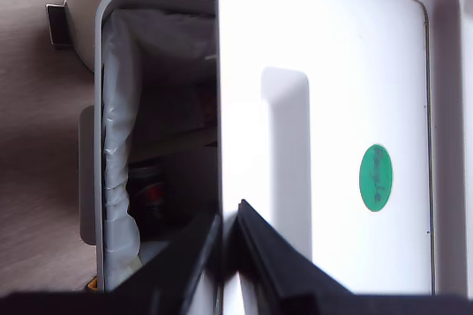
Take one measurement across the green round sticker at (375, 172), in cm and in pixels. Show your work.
True span: about 3.5 cm
Edges: (375, 144), (375, 211)
Apparent span = 211 - 144 = 67 px
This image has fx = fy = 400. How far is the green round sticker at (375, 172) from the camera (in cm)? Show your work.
Depth = focal length * true span / apparent span = 400 * 3.5 / 67 = 20.9 cm
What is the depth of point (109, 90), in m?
0.268
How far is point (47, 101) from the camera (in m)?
0.867
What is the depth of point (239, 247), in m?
0.115
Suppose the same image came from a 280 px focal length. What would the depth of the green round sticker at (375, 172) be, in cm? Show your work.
Depth = focal length * true span / apparent span = 280 * 3.5 / 67 = 14.6 cm
